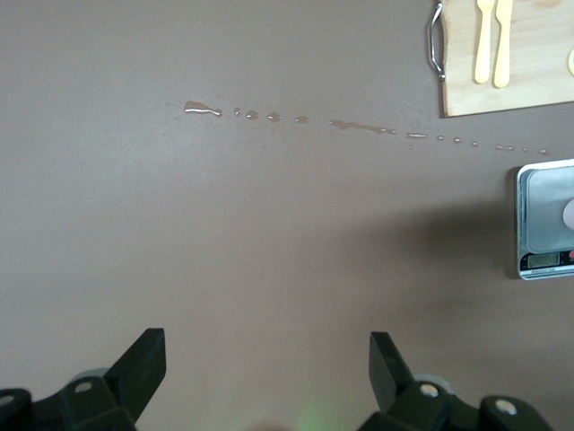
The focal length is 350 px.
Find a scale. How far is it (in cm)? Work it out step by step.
Location: (544, 215)
Edges: (544, 162), (544, 277)
Size in the image = 277 - 162 = 115 px
True size: about 20.4 cm
Distance = focal length * true size / size in the image = 350 * 20.4 / 115 = 62.1 cm
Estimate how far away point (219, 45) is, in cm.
56.0
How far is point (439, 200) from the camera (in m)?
0.608
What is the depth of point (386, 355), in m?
0.128
